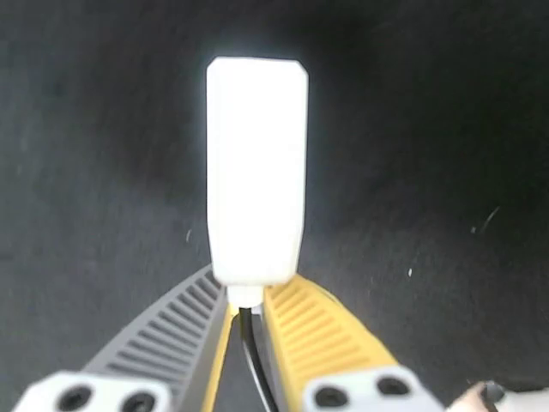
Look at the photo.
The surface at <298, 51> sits 4 in from the camera.
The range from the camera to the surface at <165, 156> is 5 in.
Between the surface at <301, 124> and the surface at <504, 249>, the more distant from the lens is the surface at <504, 249>.
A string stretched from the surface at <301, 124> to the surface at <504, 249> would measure 4 in.
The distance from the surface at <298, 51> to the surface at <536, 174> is 3 in.
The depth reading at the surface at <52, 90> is 5 in.
